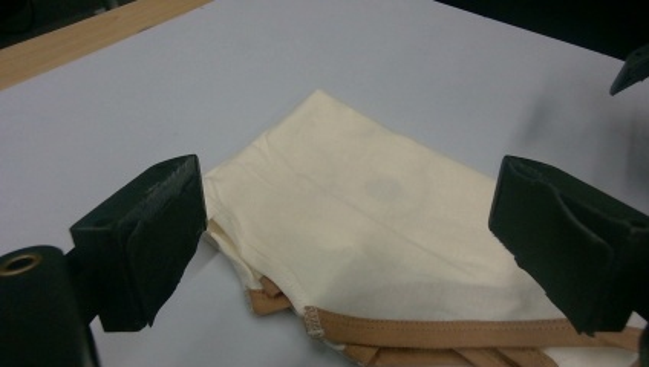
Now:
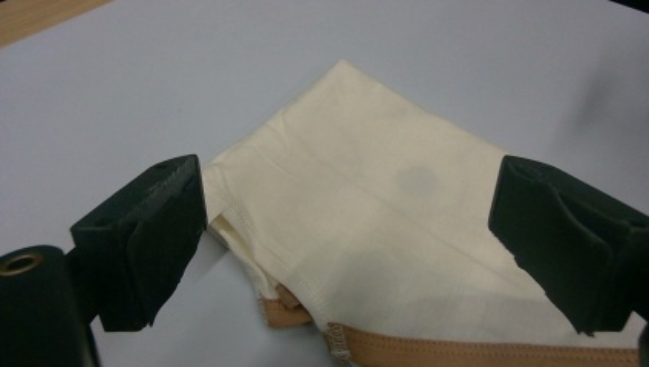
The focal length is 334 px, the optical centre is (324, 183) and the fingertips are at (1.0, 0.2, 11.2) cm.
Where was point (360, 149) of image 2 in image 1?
[334, 163]
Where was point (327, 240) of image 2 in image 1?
[305, 239]
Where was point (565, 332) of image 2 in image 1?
[509, 309]
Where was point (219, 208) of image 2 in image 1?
[211, 214]
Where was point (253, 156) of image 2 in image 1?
[240, 171]
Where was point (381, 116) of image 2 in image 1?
[352, 136]
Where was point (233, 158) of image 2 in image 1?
[223, 172]
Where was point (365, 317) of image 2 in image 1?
[337, 301]
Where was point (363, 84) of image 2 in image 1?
[337, 109]
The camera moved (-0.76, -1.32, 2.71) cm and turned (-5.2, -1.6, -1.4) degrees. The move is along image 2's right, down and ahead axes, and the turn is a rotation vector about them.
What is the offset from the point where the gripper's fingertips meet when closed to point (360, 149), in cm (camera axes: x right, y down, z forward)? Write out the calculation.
In image 1: (334, 163)
Lens distortion: small
With the camera's turn undone = (334, 163) rotated by (5.2, 1.6, 1.4) degrees = (344, 133)
Parallax in x = 344 - 360 = -16 px
Pixels from centre = 344 - 324 = 20 px
Depth = (focal length * move right - pixels from centre * move ahead) / parallax = (334 * (-0.76) - 20 * 2.71) / (-16) = (-253.84 - 54.2) / (-16) = -308.04 / (-16) = 19.3 cm
Right of the camera = (x - centre x) * depth / focal length = (360 - 324) * 19.3 / 334 = 2.1 cm
Down from the camera = (y - centre y) * depth / focal length = (149 - 183) * 19.3 / 334 = -2.0 cm
From the fingertips = (right, down, depth) - fingertips = (2.1, -2.0, 19.3) - (1.0, 0.2, 11.2) = (1.1, -2.2, 8.1) cm
Is that point where the fingertips would close? no
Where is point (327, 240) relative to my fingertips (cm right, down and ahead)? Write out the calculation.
In image 1: (305, 239)
Lens distortion: small
With the camera's turn undone = (305, 239) rotated by (5.2, 1.6, 1.4) degrees = (314, 208)
Parallax in y = 208 - 240 = -32 px
Pixels from centre = 208 - 183 = 25 px
Depth = (focal length * move down - pixels from centre * move ahead) / parallax = (334 * (-1.32) - 25 * 2.71) / (-32) = (-440.88 - 67.75) / (-32) = -508.63 / (-32) = 15.9 cm
Right of the camera = (x - centre x) * depth / focal length = (327 - 324) * 15.9 / 334 = 0.1 cm
Down from the camera = (y - centre y) * depth / focal length = (240 - 183) * 15.9 / 334 = 2.7 cm
From the fingertips = (right, down, depth) - fingertips = (0.1, 2.7, 15.9) - (1.0, 0.2, 11.2) = (-0.9, 2.5, 4.7) cm
Is that point where the fingertips would close? no
